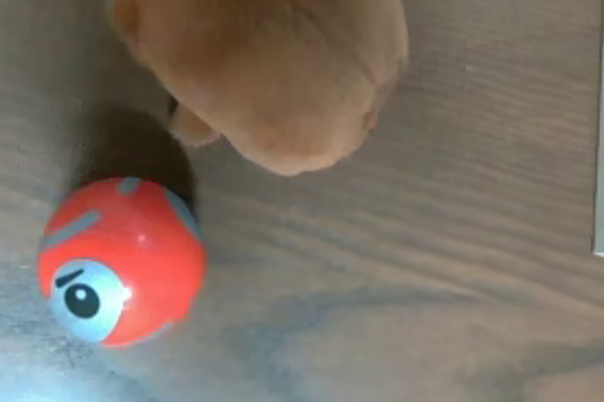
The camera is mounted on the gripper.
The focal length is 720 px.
Q1. To set a cup down right next to the orange ball, which side of the image should it go on, right or left?
A1. Left

Q2. A graduated filter darkens the photo progressively toward its bottom edge. Which of the brown plush toy or the orange ball gets darkened more?
A2. The orange ball

Q3. If someone viewed this photo upside down, would the brown plush toy look lower than the eye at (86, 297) to them?
A3. Yes

Q4. Which side edge of the image is the eye not nearer to than the brown plush toy, left or right?
A4. Right

Q5. If you pull the eye toward the centre of the photo, on which side of it are you, right or left?
A5. Right

Q6. If a laser pointer's dot moved from the orange ball to the brown plush toy on a screen displaying this picture, would it travel right or left?
A6. Right

